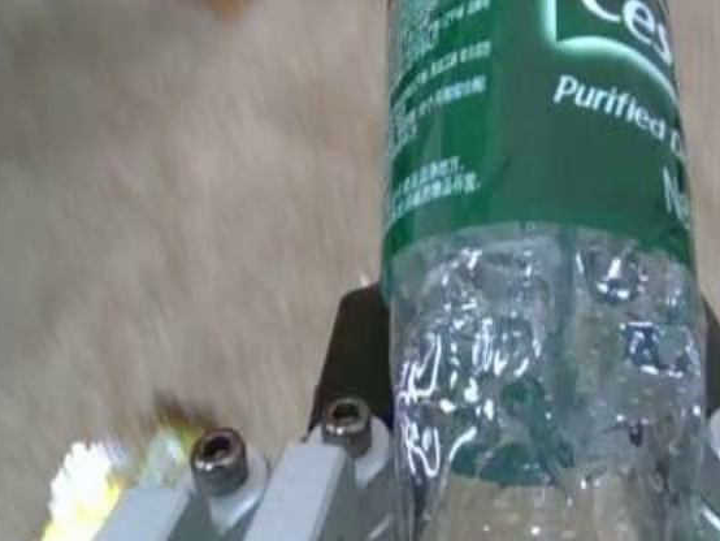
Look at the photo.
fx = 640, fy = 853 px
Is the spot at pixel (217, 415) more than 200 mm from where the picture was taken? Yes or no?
Yes.
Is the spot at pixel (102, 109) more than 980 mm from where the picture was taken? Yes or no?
No.
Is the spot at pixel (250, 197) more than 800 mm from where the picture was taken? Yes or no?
No.
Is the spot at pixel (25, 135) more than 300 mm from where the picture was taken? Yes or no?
Yes.
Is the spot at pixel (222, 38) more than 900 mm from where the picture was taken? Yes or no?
No.
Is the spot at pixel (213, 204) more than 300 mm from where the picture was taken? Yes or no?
Yes.
